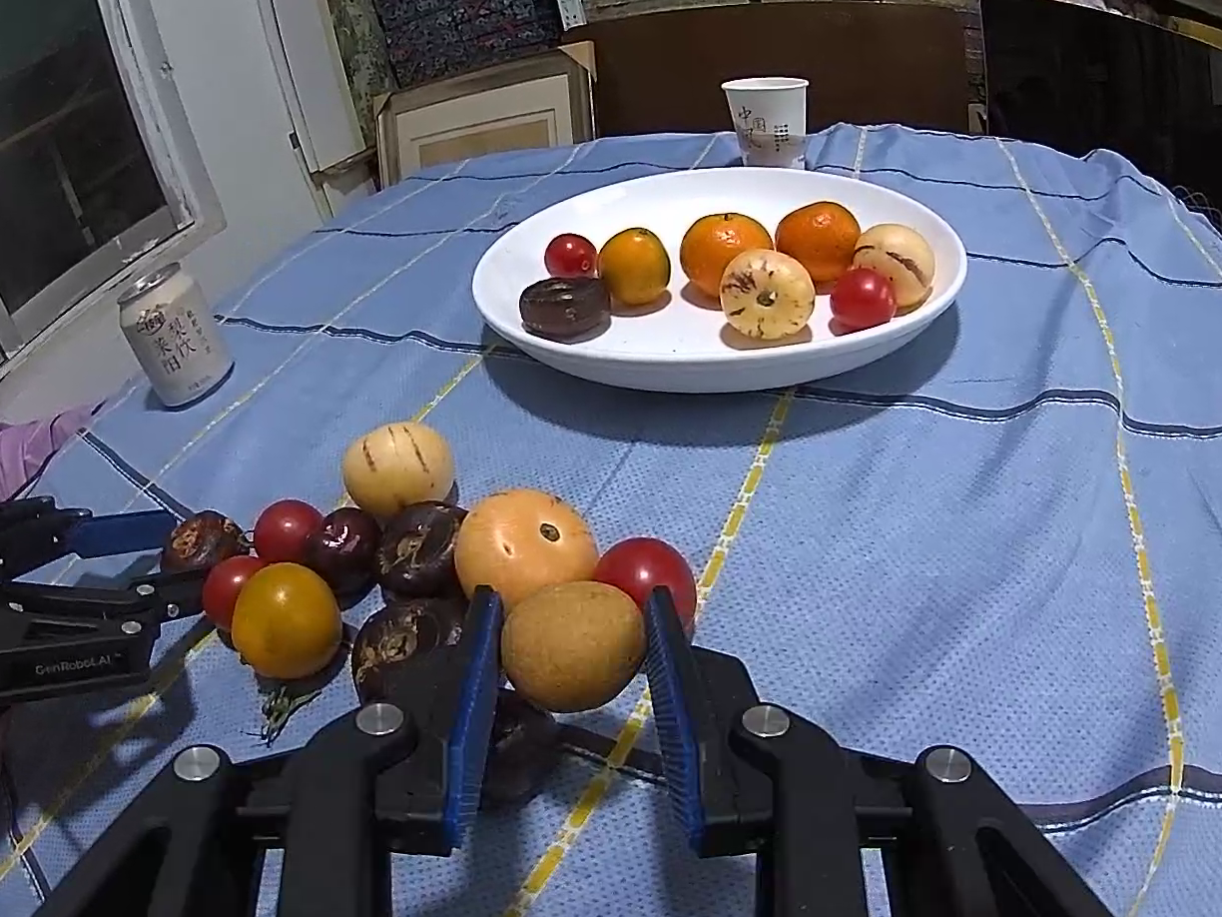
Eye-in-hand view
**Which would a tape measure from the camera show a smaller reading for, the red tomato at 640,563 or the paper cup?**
the red tomato

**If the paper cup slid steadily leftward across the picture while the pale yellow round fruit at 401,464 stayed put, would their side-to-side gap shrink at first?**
yes

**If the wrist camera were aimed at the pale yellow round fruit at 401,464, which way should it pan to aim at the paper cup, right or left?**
right

